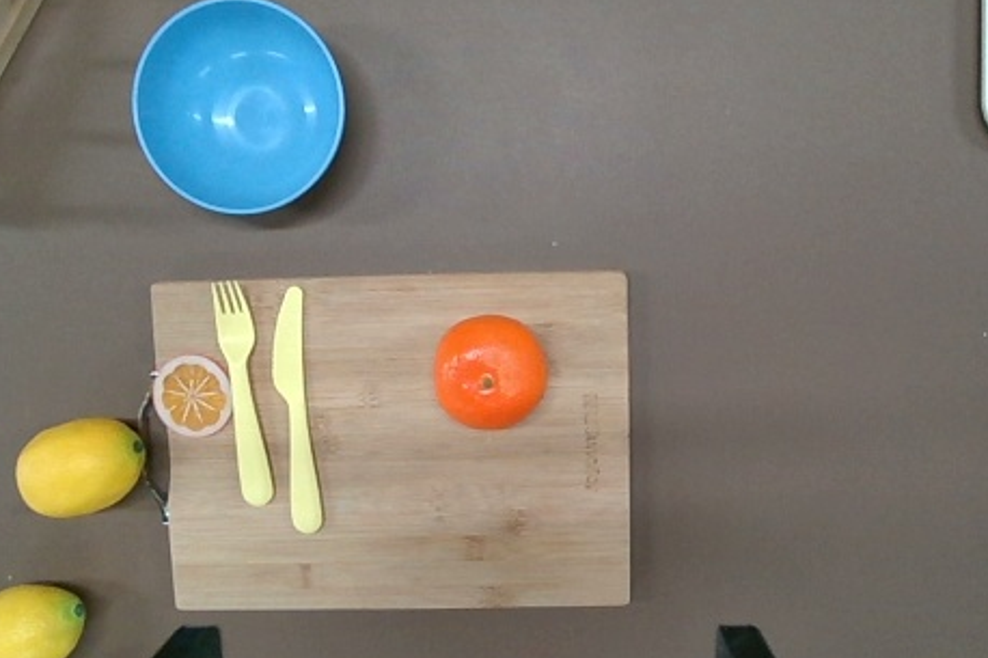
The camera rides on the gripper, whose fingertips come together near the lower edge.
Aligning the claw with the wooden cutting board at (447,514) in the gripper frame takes 0.045 m left and 0.107 m down.
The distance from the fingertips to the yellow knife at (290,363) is 0.446 m.
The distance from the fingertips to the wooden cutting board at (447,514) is 0.437 m.
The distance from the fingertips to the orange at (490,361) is 0.365 m.
